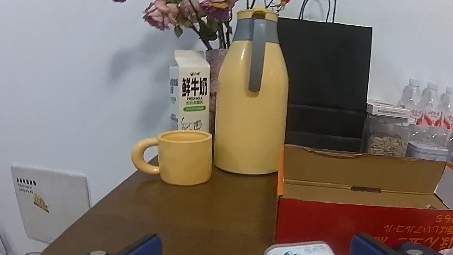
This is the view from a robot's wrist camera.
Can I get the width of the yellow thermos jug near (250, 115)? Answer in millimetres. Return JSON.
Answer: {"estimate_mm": 129}
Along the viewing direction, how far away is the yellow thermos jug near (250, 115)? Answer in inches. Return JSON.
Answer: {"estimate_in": 20.5}
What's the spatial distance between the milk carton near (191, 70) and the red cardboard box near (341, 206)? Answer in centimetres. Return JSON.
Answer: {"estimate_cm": 44.6}
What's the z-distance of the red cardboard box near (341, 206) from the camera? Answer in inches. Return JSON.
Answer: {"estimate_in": 11.2}
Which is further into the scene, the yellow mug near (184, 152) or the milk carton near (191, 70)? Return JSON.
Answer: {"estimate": "milk carton"}
